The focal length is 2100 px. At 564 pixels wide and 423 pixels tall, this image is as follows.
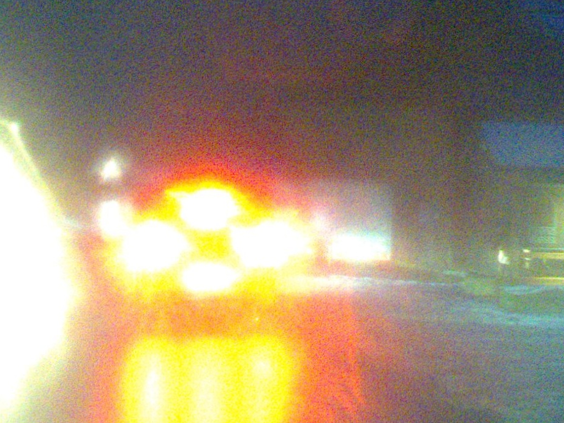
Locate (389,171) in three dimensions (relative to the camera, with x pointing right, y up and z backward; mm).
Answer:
(2854, 1063, -55508)

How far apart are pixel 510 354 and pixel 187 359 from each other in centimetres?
573

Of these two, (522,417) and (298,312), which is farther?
(298,312)

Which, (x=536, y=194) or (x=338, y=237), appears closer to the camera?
(x=536, y=194)

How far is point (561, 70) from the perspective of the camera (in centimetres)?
4621

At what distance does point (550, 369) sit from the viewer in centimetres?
1941

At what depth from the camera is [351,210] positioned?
55.4m

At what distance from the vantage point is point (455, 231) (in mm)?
53089

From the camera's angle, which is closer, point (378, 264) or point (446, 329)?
point (446, 329)

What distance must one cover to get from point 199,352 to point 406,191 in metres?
30.0

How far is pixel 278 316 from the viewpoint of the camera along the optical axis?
1020 inches

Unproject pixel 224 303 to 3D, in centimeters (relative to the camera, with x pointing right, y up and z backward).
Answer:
(-71, -112, -2580)

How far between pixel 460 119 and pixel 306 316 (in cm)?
2743

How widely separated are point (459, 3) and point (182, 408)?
2905 centimetres

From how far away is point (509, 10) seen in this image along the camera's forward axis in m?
50.2

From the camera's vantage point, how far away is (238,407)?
25.8 metres

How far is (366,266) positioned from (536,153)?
24.5 meters

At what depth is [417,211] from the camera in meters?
56.0

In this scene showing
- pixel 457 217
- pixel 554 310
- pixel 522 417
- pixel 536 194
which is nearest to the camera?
pixel 522 417

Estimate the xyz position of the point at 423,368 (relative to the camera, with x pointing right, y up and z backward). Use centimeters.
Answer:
(131, -145, -1941)

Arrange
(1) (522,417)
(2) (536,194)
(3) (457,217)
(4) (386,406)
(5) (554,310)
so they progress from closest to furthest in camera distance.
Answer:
(1) (522,417) < (4) (386,406) < (5) (554,310) < (2) (536,194) < (3) (457,217)

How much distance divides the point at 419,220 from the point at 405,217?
522mm

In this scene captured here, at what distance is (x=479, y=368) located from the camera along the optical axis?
19.2 meters
